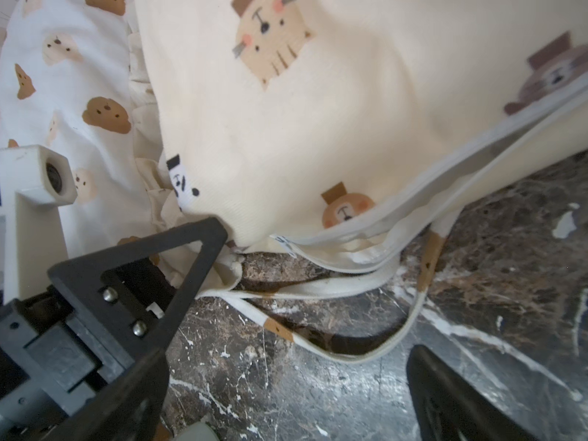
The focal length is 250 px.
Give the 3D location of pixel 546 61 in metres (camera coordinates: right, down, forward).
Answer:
(0.086, -0.051, 0.087)

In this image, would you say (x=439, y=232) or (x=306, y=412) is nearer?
(x=439, y=232)

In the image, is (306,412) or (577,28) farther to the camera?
(306,412)

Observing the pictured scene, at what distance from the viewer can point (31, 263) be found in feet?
0.41

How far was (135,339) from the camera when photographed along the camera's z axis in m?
0.12

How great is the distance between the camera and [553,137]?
98 mm

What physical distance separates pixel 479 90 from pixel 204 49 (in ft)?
0.39

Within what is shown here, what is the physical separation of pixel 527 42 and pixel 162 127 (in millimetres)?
171

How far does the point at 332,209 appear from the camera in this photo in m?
0.12

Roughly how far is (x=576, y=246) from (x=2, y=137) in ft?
1.75

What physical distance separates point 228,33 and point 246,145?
4.4 centimetres

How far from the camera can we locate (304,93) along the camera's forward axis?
0.337ft

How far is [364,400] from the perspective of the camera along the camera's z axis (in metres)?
0.16

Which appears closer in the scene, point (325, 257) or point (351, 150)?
point (351, 150)

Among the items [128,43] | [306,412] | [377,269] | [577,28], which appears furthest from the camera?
[128,43]

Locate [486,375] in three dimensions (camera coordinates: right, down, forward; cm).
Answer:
(9.5, 7.2, 12.6)

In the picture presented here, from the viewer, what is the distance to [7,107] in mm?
287

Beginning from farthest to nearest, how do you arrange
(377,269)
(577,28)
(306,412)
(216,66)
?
1. (306,412)
2. (377,269)
3. (216,66)
4. (577,28)

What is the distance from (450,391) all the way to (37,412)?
0.606ft

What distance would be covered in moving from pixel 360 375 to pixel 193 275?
12.1cm

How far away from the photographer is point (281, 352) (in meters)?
0.20

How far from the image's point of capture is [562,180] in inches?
4.44

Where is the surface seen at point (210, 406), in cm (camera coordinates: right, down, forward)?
(-8.4, 17.4, 24.6)
